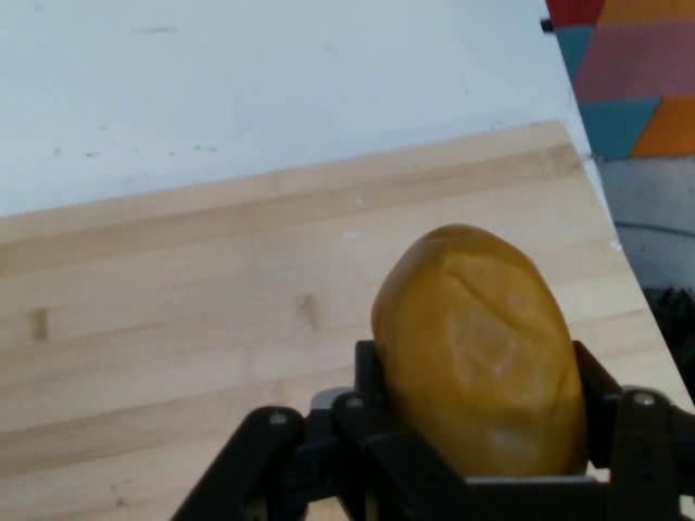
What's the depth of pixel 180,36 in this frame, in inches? roughly 19.8 inches
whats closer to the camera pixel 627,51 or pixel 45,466 pixel 45,466
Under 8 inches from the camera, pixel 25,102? no
